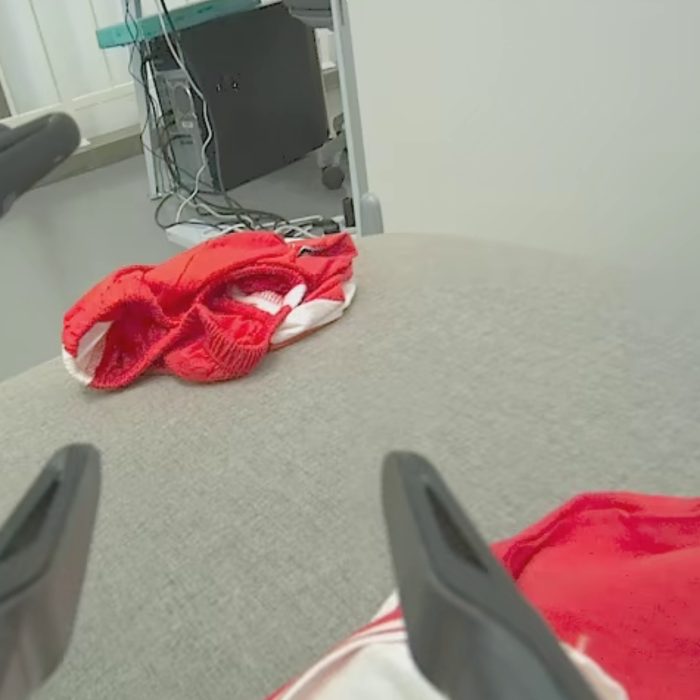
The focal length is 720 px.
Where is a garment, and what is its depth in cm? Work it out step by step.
Position in the image: (196, 314)
Opposite edges: (64, 362), (351, 265)
Size in pixels = √((351 - 64)² + (362 - 265)²) = 303 px
Real size ≈ 18.6 cm
Distance = focal length × real size / size in pixels = 720 × 18.6 / 303 = 44.2 cm
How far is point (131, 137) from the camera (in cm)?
293.2
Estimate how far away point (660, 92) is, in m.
0.651
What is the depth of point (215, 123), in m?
2.054
